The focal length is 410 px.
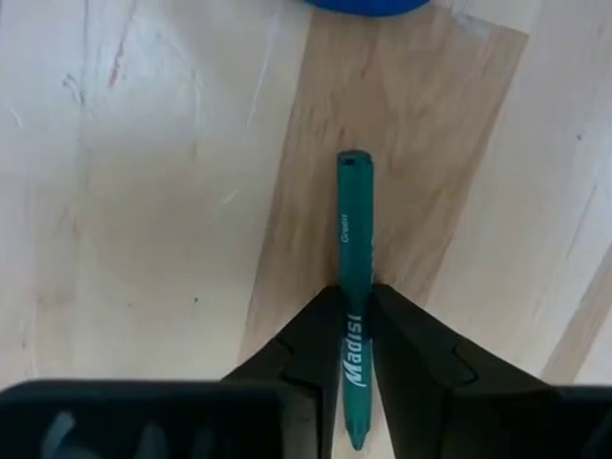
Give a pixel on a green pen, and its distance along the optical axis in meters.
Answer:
(352, 230), 0.080 meters

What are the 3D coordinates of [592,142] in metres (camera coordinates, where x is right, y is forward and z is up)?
(0.054, 0.075, 0.016)

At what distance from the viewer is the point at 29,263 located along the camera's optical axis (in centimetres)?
8.5

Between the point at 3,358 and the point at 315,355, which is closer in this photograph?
the point at 315,355

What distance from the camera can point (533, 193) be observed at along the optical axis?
0.079 m

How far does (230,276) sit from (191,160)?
25mm

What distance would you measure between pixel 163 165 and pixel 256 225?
0.067 feet

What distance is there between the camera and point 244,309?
0.291 feet

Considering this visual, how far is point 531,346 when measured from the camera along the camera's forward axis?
8.8 cm

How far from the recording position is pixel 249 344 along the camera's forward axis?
92 mm

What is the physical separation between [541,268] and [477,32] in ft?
0.153

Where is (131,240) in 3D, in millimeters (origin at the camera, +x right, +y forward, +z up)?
(-35, 83, -2)

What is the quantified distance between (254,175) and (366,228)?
0.078ft

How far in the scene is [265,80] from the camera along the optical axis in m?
0.072

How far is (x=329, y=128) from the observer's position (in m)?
0.075

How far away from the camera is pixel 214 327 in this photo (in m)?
0.090

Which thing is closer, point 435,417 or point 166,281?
point 435,417

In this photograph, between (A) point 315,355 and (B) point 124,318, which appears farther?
(B) point 124,318
